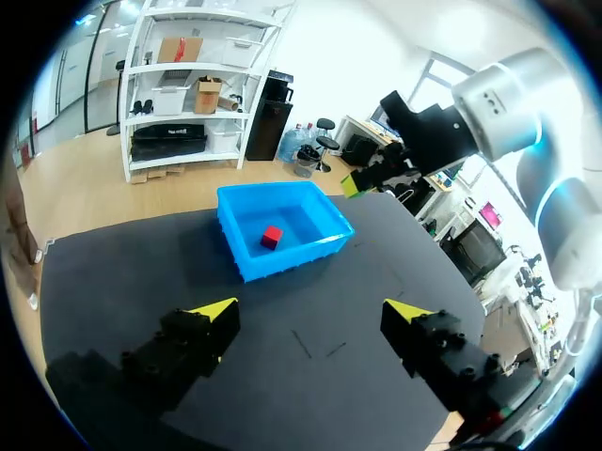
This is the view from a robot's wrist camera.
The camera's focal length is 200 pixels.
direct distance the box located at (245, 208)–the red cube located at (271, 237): 95mm.
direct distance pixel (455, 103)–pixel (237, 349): 397mm.
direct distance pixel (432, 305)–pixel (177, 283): 569mm.
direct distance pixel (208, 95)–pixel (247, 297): 1437mm.
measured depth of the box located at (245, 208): 389mm.
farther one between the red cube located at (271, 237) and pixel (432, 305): Pixel (432, 305).
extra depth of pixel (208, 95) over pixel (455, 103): 898mm.
